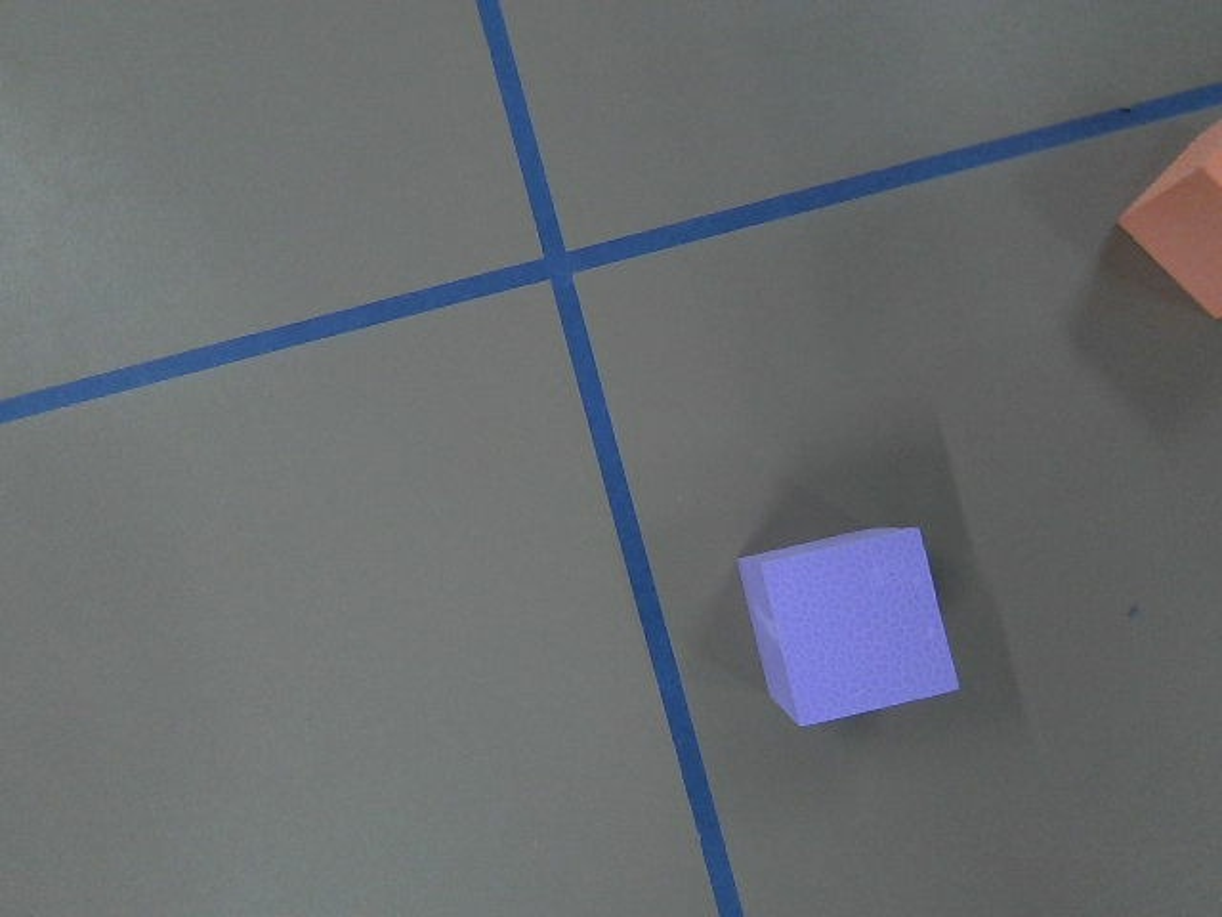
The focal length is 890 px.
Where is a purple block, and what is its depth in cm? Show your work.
Location: (846, 621)
Opposite edges: (828, 539), (868, 712)
Size in pixels = sqrt((868 - 828)^2 + (712 - 539)^2) = 178 px
Actual size: about 6.4 cm
Depth = focal length * actual size / size in pixels = 890 * 6.4 / 178 = 32.0 cm
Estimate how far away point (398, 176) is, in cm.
40.0
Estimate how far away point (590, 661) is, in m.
0.39
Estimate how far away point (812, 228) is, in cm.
39.9
